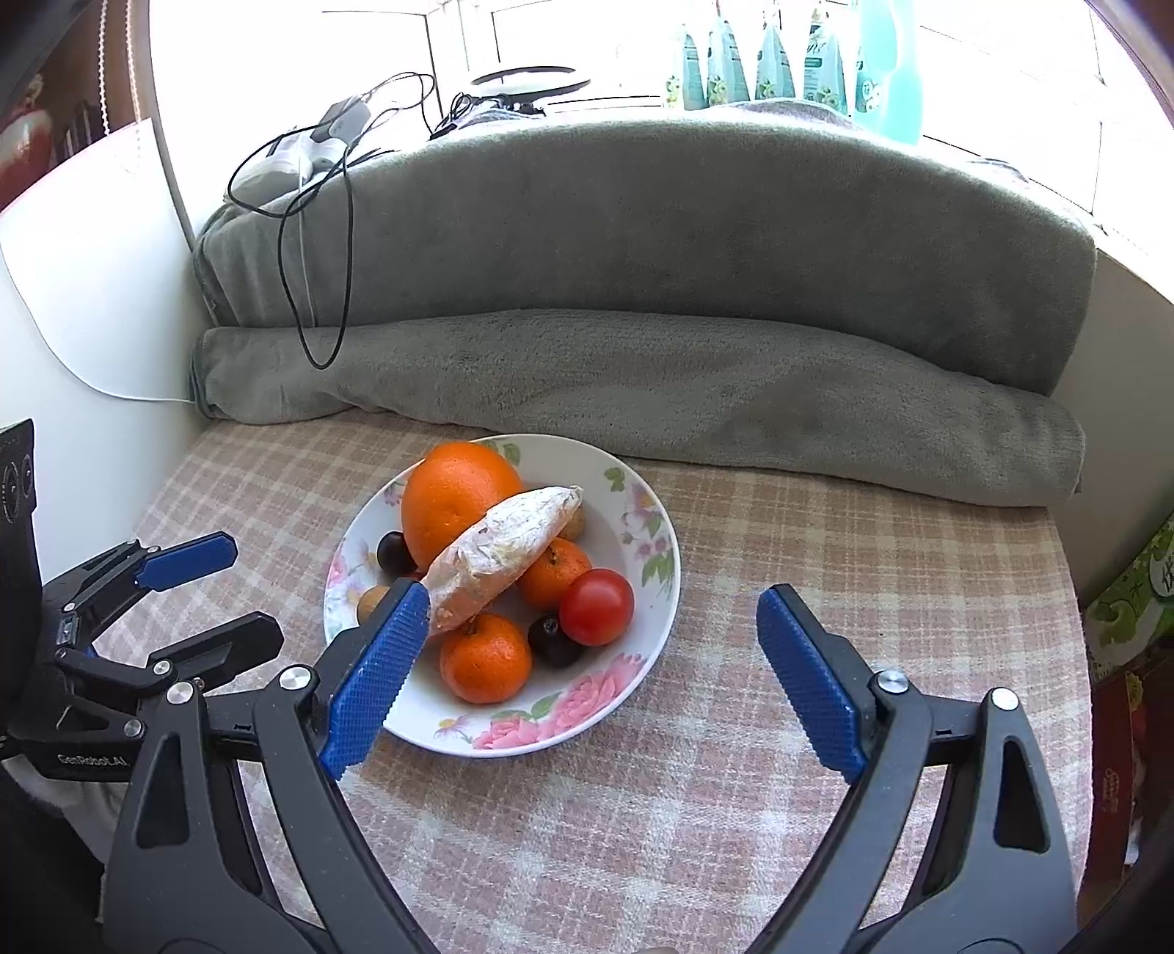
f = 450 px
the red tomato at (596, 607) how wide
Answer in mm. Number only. 30
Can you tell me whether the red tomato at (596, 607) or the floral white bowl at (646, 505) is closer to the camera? red tomato
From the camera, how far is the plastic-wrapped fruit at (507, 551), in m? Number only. 0.169
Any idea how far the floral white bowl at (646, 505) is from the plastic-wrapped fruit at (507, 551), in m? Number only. 0.083
